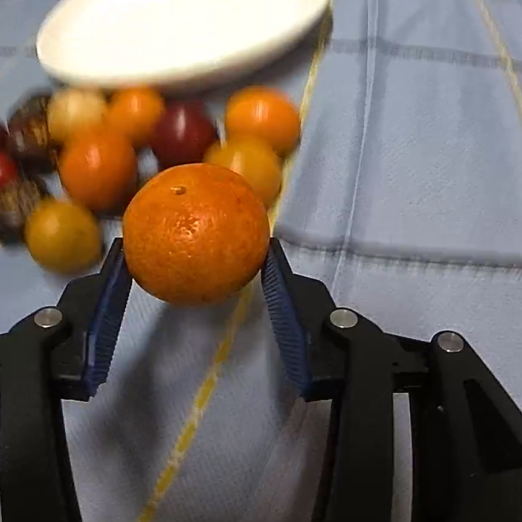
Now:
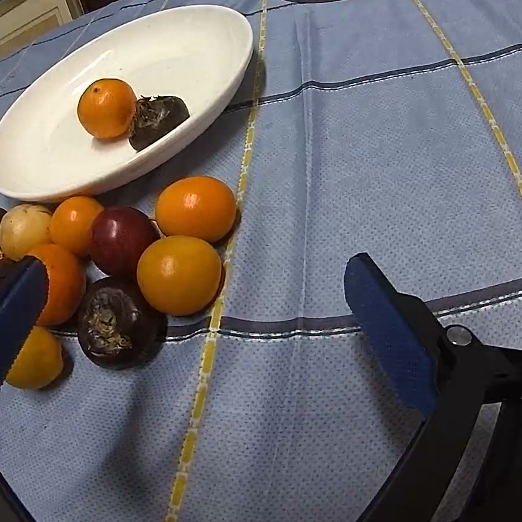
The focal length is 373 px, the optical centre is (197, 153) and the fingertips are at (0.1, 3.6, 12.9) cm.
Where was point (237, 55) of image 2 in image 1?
out of view
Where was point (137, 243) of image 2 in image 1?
[200, 143]
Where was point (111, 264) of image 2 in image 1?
[173, 158]
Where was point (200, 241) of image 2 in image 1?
[270, 150]
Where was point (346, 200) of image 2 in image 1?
[396, 150]
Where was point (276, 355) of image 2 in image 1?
[321, 266]
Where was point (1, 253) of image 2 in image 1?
[45, 129]
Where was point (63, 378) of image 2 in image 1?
[96, 263]
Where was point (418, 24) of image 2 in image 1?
[478, 20]
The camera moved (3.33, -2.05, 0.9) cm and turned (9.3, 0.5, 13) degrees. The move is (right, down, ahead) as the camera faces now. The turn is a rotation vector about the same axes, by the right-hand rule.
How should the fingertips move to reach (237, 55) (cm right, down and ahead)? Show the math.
In image 1: out of view, so can't triangulate
Depth: about 28.6 cm
Right of the camera: about 3.1 cm
Down from the camera: about -7.7 cm
Offset = (right, down, depth) - fingertips = (3.1, -7.7, 28.6) - (0.1, 3.6, 12.9) = (3.0, -11.3, 15.7) cm
Would the fingertips close on that exact spot? no
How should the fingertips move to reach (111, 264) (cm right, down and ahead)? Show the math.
In image 1: (173, 158)
Lens distortion: small
Without the rotation = (173, 158) rotated by (-9.3, -0.5, -13) degrees = (178, 225)
Disparity in x = 178 - 111 = 67 px
Pixels from centre = 178 - 197 = -19 px
Depth = (focal length * move right - pixels from centre * move ahead) / disparity = (373 * 3.33 - (-19) * 0.9) / 67 = (1242.09 - (-17.1)) / 67 = 1259.19 / 67 = 18.8 cm
Right of the camera: about -4.6 cm
Down from the camera: about 5.9 cm
Offset = (right, down, depth) - fingertips = (-4.6, 5.9, 18.8) - (0.1, 3.6, 12.9) = (-4.7, 2.3, 5.9) cm
Would the fingertips close on that exact spot? no
